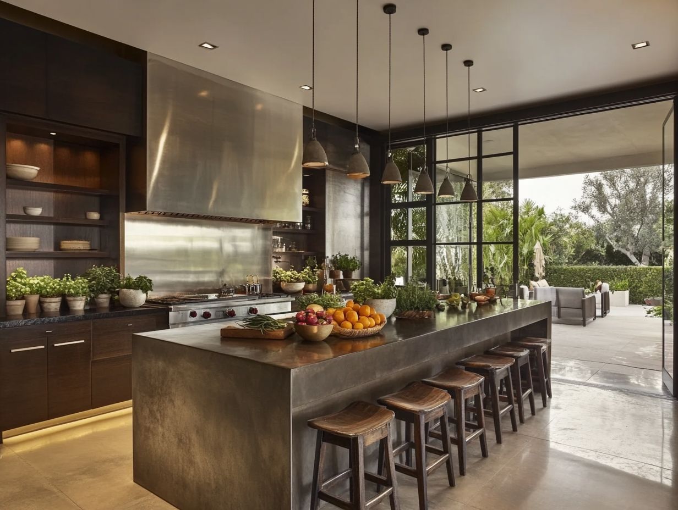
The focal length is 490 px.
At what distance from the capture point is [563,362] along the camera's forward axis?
21.0 feet

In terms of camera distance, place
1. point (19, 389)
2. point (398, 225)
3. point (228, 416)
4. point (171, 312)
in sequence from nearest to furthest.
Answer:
point (228, 416)
point (19, 389)
point (171, 312)
point (398, 225)

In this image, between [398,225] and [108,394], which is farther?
[398,225]

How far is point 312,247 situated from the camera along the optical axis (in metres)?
6.78

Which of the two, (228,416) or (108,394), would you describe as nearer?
(228,416)

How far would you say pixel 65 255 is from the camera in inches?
171

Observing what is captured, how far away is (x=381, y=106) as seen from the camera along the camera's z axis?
6098 mm

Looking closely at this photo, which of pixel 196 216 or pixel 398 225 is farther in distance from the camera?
pixel 398 225

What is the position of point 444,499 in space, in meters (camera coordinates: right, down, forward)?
(0.58, 1.34, 2.70)

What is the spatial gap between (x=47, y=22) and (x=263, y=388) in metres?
3.68

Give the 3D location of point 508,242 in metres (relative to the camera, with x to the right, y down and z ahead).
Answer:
(2.11, -0.15, 6.10)

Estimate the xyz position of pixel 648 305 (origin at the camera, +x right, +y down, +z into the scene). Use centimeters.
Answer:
(793, 130, 1259)

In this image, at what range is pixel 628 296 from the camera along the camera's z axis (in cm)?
1390

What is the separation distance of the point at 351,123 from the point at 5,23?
426cm

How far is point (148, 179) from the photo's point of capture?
457 centimetres

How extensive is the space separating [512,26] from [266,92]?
2.82 m

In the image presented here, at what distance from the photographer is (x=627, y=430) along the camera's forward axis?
150 inches

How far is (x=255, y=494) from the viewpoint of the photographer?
218 cm

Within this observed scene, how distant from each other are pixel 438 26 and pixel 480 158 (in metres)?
2.64

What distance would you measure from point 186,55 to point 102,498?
370 centimetres

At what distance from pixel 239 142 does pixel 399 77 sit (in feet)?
6.11

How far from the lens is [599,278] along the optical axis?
14766 mm

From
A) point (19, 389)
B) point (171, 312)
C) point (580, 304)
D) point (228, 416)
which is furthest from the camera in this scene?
point (580, 304)
